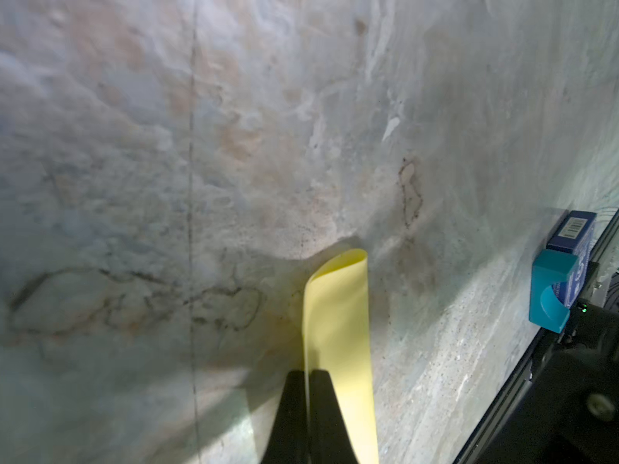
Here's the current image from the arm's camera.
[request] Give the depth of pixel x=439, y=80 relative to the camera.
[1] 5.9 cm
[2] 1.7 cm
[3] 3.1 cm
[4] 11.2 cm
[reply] 4
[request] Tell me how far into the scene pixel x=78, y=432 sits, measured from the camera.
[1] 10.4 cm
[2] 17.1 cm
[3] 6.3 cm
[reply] 3
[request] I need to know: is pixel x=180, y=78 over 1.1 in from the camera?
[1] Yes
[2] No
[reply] 1
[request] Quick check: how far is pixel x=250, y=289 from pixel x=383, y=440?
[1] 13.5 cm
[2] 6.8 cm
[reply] 1
